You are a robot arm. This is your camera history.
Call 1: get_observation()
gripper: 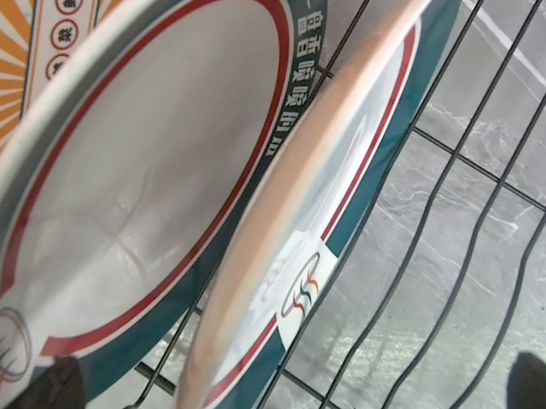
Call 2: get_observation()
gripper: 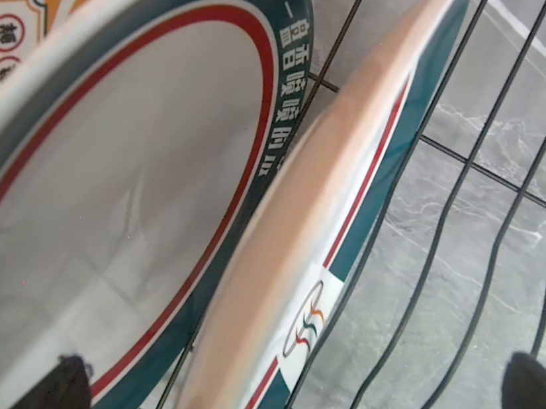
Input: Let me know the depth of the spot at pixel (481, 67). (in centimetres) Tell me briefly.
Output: Around 21 cm.
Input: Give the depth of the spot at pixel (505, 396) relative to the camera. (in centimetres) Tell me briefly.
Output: Roughly 10 cm.
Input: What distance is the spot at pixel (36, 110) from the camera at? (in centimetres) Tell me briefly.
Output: About 7 cm from the camera.
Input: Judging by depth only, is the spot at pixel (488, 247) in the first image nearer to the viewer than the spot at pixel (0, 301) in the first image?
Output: No.
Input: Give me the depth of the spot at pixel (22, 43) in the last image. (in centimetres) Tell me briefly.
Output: Close to 14 cm.
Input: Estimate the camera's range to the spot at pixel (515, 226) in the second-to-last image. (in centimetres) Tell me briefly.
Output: Its depth is about 24 cm.
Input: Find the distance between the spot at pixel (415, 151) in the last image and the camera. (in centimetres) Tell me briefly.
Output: Approximately 22 cm.
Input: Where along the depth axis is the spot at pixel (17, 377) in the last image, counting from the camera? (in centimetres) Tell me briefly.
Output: 13 cm from the camera.
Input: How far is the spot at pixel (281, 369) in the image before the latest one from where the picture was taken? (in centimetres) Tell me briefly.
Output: It's 25 cm away.
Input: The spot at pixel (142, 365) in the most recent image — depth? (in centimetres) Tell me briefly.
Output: Roughly 19 cm from the viewpoint.
